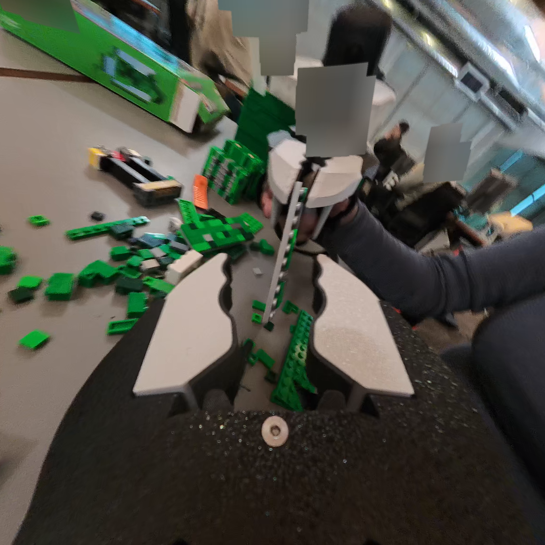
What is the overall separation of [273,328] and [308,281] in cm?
10.1

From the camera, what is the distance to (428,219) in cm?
230.2

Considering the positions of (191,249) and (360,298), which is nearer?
(360,298)

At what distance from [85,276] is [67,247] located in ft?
0.128

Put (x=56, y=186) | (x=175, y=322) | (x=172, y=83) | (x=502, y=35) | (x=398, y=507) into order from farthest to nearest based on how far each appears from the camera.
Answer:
(x=502, y=35), (x=172, y=83), (x=56, y=186), (x=175, y=322), (x=398, y=507)

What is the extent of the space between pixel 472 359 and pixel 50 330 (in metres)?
0.467

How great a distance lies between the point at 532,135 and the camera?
4.537 metres

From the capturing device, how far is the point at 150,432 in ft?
0.161

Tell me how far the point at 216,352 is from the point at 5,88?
40.9cm

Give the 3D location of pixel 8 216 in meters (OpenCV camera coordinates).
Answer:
(-0.184, -0.039, 0.160)

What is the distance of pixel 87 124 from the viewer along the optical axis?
0.946 ft

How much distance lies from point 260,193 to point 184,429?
0.354m

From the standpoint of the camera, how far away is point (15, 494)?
8.7 centimetres

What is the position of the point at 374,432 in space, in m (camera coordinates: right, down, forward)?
(0.022, 0.035, 0.049)

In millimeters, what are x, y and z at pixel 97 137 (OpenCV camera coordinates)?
(-214, -165, 279)

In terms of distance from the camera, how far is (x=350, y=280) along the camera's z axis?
0.341 ft

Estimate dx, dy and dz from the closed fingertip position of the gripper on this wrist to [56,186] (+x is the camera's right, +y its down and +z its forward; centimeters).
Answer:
(-18.7, -6.6, 5.4)

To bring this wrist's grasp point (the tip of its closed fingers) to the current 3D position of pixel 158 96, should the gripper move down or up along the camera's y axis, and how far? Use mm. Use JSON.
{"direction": "up", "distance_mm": 293}

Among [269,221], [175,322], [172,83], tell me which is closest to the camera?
[175,322]

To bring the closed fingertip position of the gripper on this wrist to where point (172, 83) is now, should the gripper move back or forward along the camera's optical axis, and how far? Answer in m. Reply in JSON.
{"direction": "forward", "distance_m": 0.237}

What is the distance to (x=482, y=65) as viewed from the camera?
398.0 centimetres

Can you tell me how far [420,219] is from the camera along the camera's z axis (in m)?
2.311

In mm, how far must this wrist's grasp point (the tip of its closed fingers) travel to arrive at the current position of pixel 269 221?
220

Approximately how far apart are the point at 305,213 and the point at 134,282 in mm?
147

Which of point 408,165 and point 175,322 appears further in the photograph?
point 408,165

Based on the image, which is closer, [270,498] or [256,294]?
[270,498]

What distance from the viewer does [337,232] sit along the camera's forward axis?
0.287 metres
